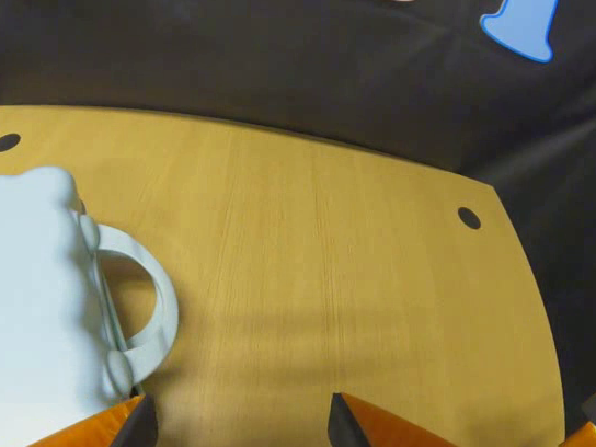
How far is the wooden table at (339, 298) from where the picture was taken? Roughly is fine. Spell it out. sixteen inches
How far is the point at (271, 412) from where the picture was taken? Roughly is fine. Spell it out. twelve inches
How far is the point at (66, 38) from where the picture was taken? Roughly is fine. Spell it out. sixteen inches
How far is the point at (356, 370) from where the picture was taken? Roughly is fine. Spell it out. fourteen inches
